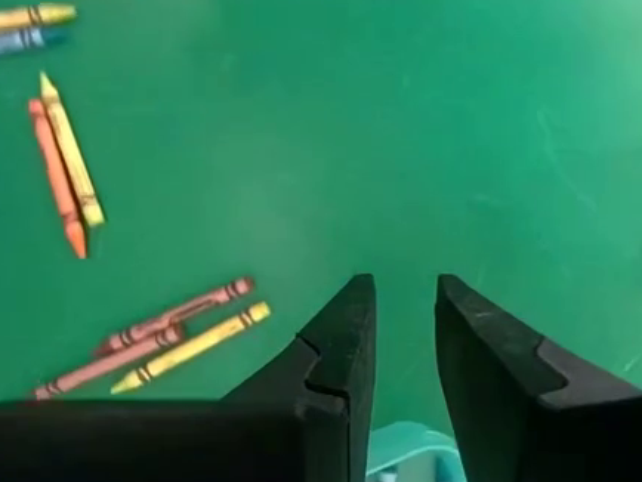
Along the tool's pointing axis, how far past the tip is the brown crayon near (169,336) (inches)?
4.8 inches.
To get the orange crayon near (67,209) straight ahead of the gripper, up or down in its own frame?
Down.
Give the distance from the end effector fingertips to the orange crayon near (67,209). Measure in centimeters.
23.2 centimeters.
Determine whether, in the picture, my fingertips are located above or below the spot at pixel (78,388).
Above.
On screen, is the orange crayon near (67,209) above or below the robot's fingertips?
Above.
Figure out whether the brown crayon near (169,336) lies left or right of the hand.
Left.
